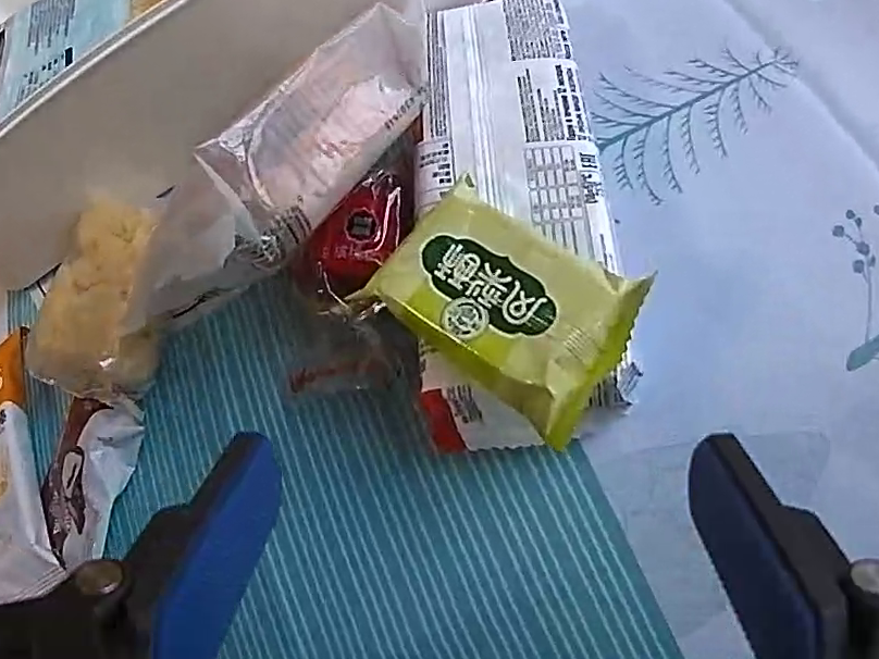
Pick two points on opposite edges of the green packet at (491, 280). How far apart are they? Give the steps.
Physical size: about 6.2 cm
Endpoints: (417, 225), (613, 370)
Size in pixels = sqrt((613 - 417)^2 + (370 - 225)^2) = 244 px
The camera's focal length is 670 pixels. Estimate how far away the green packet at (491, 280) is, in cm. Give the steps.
Distance from the camera = focal length * physical size / size in pixels = 670 * 6.2 / 244 = 17.0 cm
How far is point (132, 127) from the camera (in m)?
0.23
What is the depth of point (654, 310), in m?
0.21
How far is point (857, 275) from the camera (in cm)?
20.3
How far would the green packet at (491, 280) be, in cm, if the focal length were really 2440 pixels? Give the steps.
Distance from the camera = focal length * physical size / size in pixels = 2440 * 6.2 / 244 = 62.0 cm
